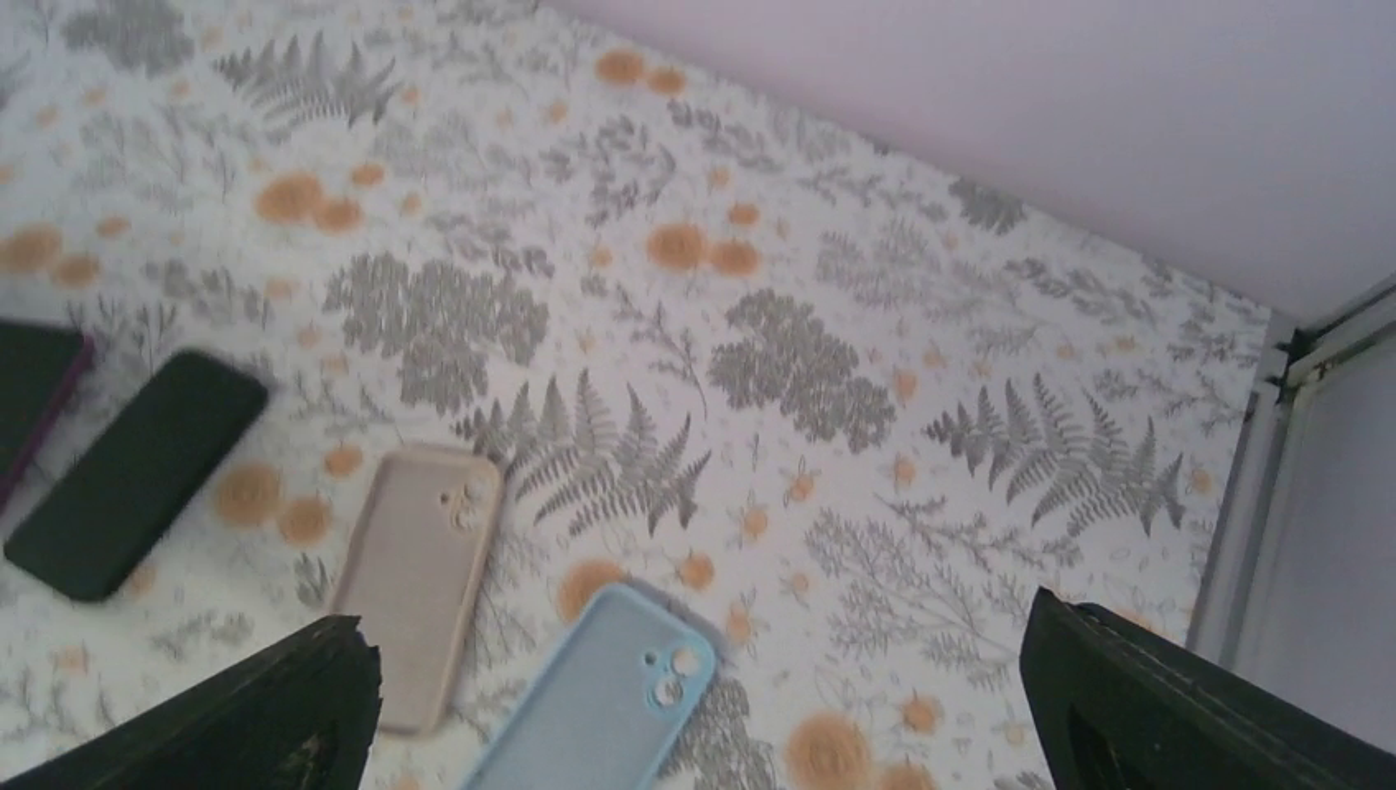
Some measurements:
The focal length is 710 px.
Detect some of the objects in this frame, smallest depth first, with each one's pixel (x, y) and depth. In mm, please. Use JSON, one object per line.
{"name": "light blue phone case", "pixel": [604, 711], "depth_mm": 362}
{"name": "beige phone case", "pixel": [414, 570], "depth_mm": 391}
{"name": "black phone case", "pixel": [107, 512], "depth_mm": 395}
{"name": "dark purple phone case", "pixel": [10, 478], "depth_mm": 404}
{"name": "black phone case", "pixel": [41, 366], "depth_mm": 426}

